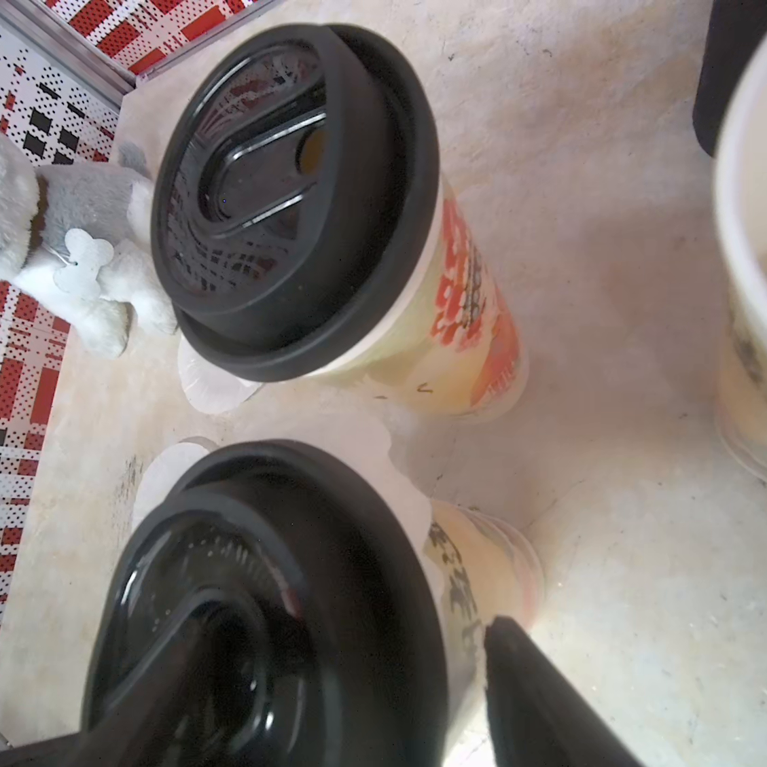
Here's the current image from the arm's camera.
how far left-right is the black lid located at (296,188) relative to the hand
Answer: Maybe 1.1 cm left.
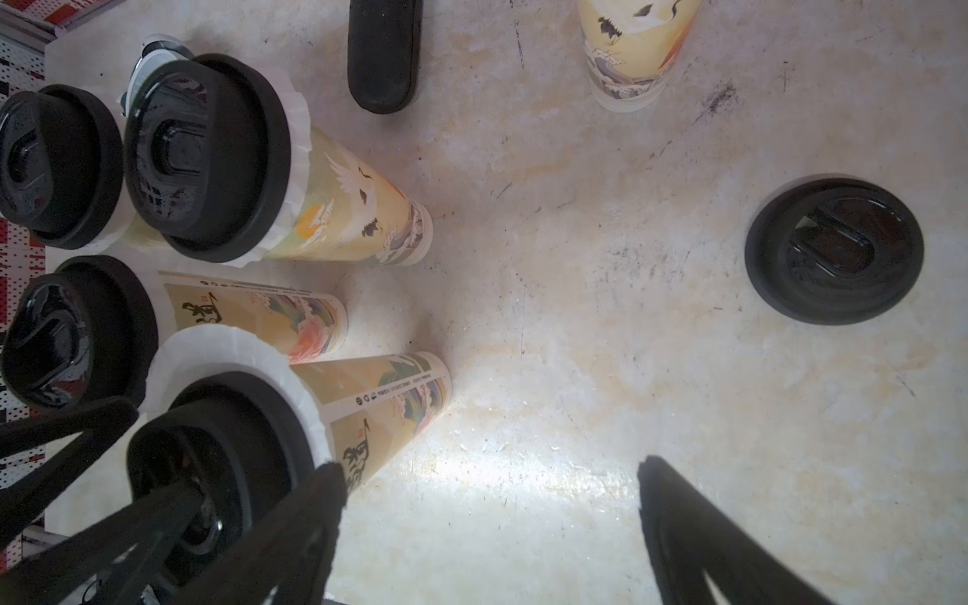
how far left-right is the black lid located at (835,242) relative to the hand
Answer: Maybe 21.9 cm right.
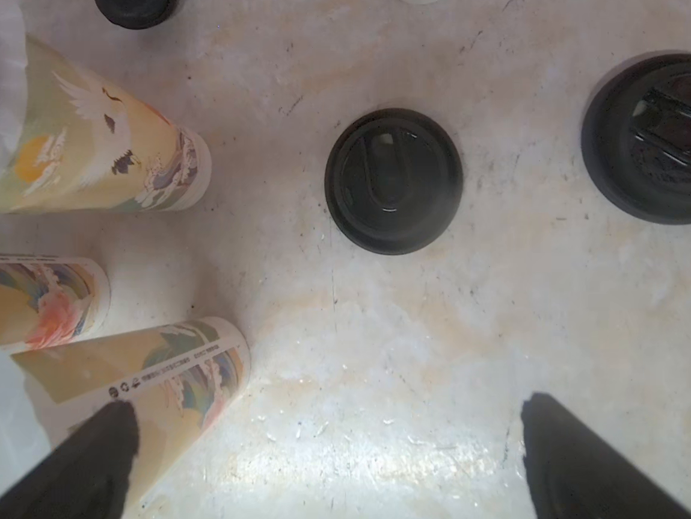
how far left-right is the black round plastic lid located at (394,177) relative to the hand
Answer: Maybe 4.3 cm right.
